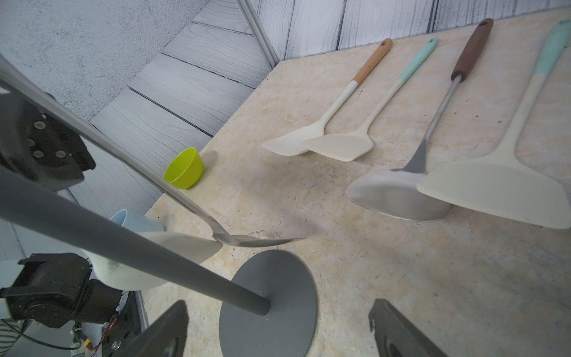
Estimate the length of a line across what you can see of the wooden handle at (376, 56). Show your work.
Actual size ≈ 11.0 cm
Edges: (356, 81), (391, 39)
Size in the image = sqrt((391 - 356)^2 + (81 - 39)^2) = 55 px
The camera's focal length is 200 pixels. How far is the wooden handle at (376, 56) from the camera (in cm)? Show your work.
Depth = focal length * actual size / size in the image = 200 * 11.0 / 55 = 40.0 cm
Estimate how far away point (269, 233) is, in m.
0.31
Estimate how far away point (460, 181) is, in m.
0.19
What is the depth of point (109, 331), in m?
0.35
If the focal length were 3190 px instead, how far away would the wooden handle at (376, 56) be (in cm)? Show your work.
Depth = focal length * actual size / size in the image = 3190 * 11.0 / 55 = 638.0 cm
